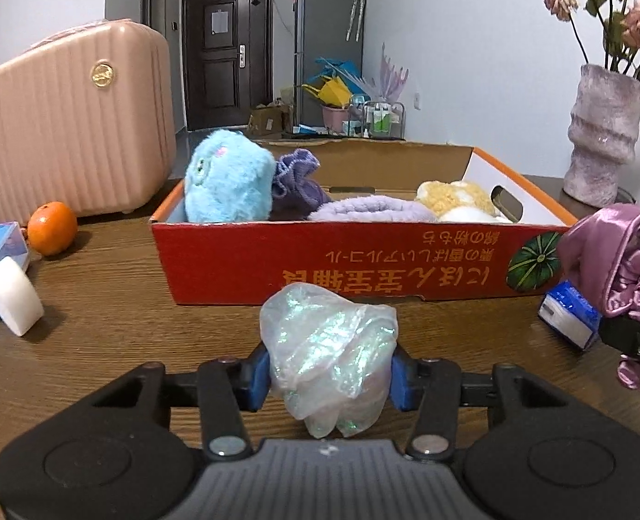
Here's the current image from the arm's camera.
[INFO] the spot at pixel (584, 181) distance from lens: 44.9cm
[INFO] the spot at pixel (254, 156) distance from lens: 21.7cm
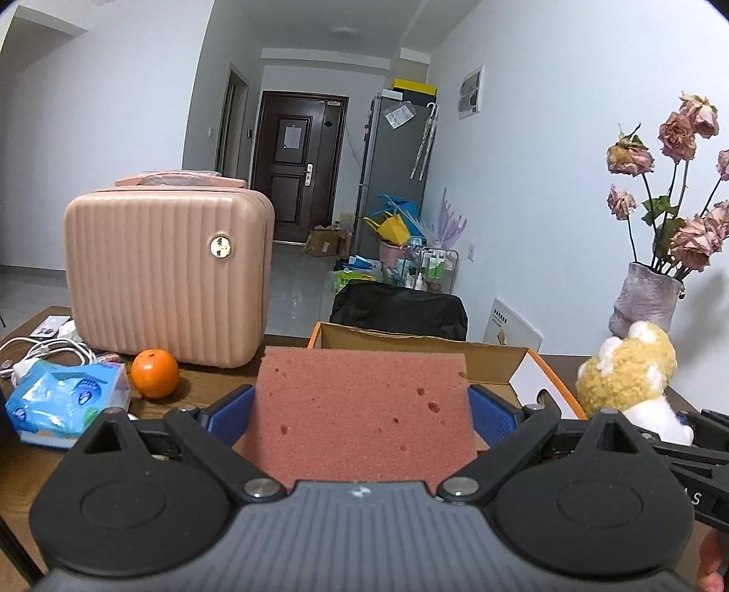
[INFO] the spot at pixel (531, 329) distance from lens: 121.0cm
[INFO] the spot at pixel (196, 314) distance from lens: 39.0cm
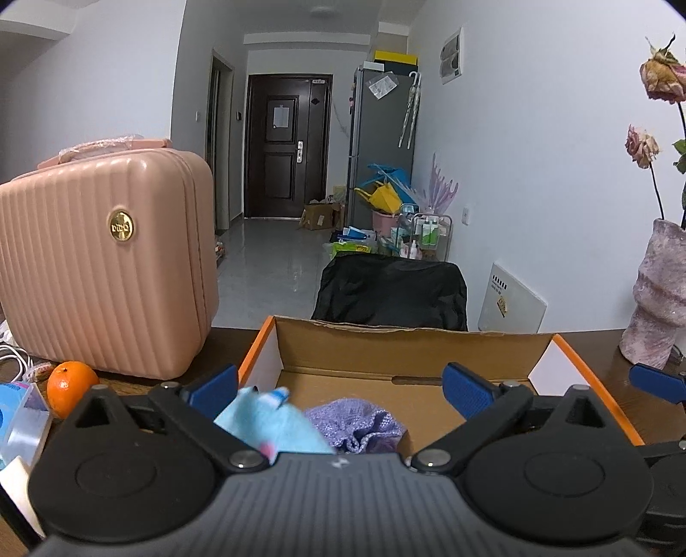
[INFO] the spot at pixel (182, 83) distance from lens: 198.3cm
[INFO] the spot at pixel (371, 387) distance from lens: 33.1cm
